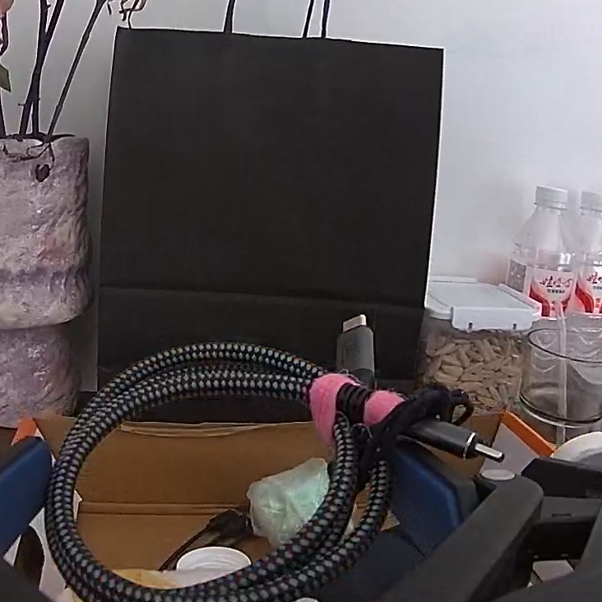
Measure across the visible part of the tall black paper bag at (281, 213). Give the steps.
True size ≈ 25.1 cm
Edge pixels: (102, 203), (432, 223)
Size in the image = √((432 - 102)² + (223 - 203)²) = 331 px
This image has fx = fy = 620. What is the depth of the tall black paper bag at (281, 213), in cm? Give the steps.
Depth = focal length · true size / size in the image = 620 · 25.1 / 331 = 47.0 cm
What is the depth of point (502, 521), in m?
0.080
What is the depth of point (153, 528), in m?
0.374
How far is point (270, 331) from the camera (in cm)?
47.8
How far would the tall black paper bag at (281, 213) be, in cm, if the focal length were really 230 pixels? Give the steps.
Depth = focal length · true size / size in the image = 230 · 25.1 / 331 = 17.4 cm
